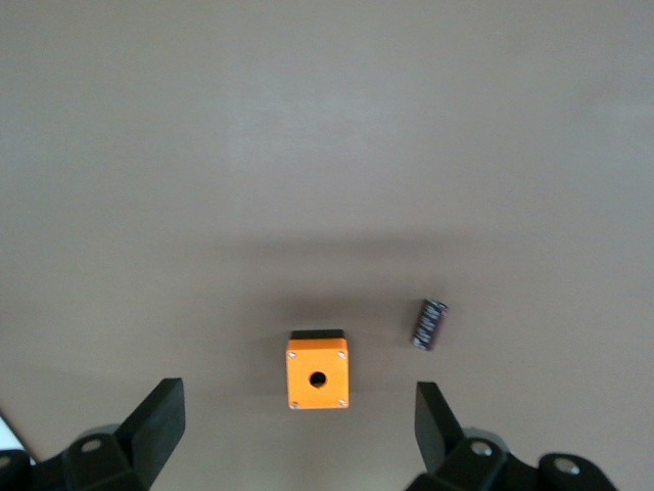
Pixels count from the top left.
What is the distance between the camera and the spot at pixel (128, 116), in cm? 47.5
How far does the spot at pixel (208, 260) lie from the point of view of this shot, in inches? 20.0
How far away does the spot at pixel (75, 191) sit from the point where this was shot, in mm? 490
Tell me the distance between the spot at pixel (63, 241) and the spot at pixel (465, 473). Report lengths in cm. 55.5
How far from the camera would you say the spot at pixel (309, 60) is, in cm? 46.7
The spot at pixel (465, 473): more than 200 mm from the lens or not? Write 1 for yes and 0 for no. 0
